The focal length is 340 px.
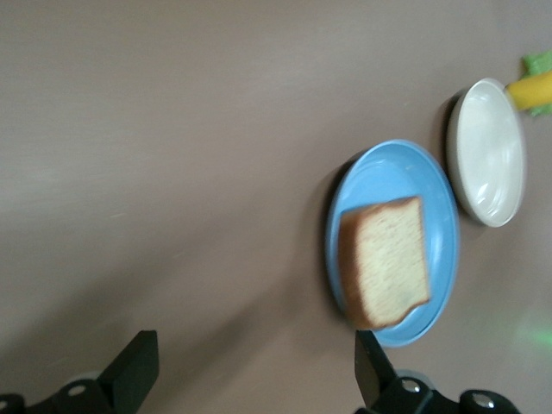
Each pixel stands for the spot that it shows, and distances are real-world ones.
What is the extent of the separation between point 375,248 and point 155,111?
204mm

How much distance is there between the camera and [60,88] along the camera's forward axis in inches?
7.54

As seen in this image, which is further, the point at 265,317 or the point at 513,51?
the point at 513,51

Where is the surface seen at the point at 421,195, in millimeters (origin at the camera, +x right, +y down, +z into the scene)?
(161, -17, 376)

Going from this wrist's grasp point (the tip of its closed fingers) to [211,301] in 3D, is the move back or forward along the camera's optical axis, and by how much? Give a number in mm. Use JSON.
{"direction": "forward", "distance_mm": 76}

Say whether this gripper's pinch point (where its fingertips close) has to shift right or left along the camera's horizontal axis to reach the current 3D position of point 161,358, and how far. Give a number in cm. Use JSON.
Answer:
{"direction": "left", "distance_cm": 6.6}

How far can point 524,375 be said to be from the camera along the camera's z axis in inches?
21.51

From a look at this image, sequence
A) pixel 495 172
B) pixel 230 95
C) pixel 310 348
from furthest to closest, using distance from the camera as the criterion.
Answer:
pixel 495 172
pixel 310 348
pixel 230 95

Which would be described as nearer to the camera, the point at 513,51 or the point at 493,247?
the point at 493,247

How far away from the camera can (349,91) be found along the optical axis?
1.088ft

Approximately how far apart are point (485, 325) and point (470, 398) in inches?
18.13

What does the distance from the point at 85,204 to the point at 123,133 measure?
5.0 cm

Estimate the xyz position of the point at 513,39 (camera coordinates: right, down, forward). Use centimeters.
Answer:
(40.7, -29.7, 57.5)

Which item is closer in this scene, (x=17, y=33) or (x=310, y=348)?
(x=17, y=33)

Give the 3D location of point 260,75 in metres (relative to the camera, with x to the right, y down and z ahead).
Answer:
(-0.015, -0.111, 0.272)

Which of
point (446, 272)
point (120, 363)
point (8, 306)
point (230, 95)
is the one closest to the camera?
point (120, 363)

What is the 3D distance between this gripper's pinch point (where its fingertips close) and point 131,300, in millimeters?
94

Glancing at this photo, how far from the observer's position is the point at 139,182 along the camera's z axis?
0.215 metres

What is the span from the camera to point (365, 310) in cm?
26.9

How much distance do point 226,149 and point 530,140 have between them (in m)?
0.609

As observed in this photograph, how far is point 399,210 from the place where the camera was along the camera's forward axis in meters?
0.309

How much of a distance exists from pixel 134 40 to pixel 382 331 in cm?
31.9

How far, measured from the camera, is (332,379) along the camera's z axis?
11.95 inches

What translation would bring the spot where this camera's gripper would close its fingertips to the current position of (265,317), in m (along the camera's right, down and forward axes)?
(0.000, 0.023, 0.101)

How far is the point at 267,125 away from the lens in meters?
0.274

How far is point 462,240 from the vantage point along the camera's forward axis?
447 mm

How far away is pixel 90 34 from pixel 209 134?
0.093m
